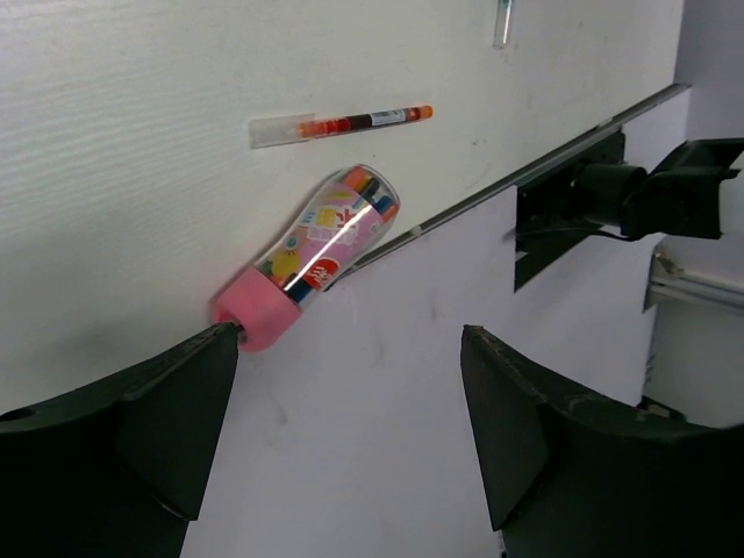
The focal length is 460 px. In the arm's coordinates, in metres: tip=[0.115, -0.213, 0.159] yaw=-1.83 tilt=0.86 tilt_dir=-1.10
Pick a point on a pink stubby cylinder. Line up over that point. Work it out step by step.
Pink stubby cylinder: at (350, 214)
Spot straight below the gripper: (184, 243)
Offset right in the image ≈ 0.085 m
Offset up in the image ≈ 0.012 m
Image right, in the arm's axes = (cos(yaw), sin(yaw)) = (cos(-1.83), sin(-1.83)) = (-0.256, -0.967)
Image up, in the arm's axes = (-sin(yaw), cos(yaw)) = (0.967, -0.256)
Move = offset right × image right + offset up × image up = 0.085 × (-0.256, -0.967) + 0.012 × (0.967, -0.256) = (-0.010, -0.085) m
Goal = tip + move = (0.115, -0.213) + (-0.010, -0.085) = (0.105, -0.298) m
Distance to move = √((-0.010)² + (-0.085)²) = 0.086 m
Lined up to begin with (within 0.02 m)? 0.086 ≥ 0.02, so no
